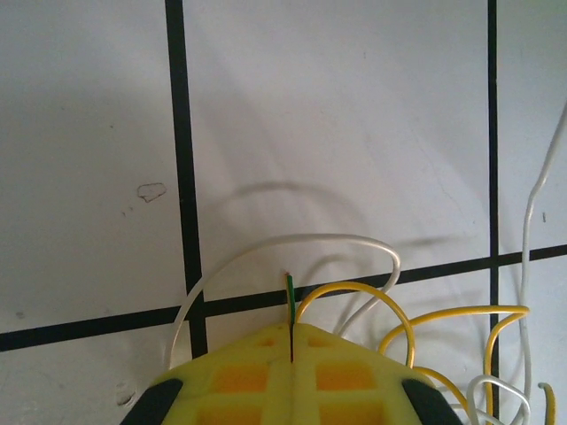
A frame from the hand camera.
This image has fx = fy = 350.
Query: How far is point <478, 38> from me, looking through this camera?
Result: 111 mm.
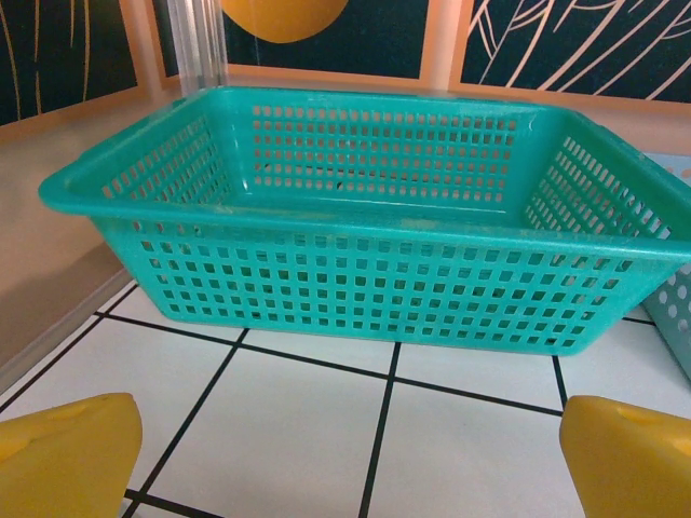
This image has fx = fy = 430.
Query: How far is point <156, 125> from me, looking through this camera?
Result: 312 mm.
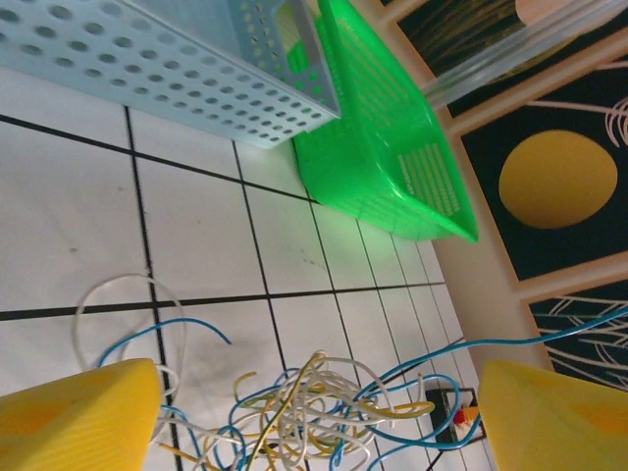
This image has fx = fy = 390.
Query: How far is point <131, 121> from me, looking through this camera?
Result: 258 mm.
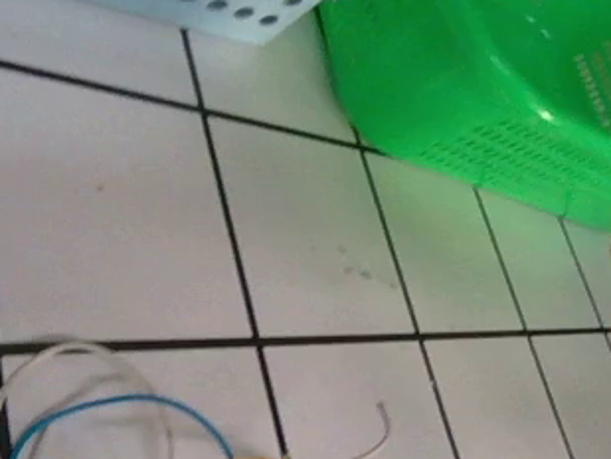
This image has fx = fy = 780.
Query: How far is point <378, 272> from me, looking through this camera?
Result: 360 mm.
